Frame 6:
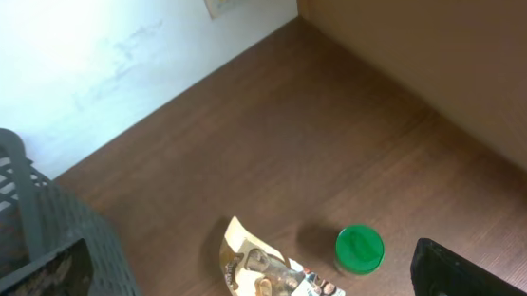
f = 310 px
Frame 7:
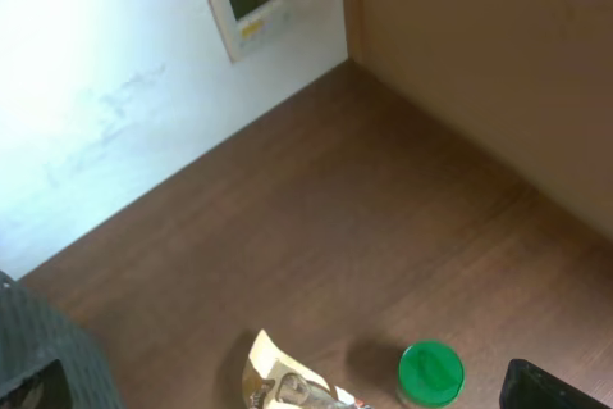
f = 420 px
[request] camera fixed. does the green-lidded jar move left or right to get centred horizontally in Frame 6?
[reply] left
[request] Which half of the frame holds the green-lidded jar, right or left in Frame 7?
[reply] right
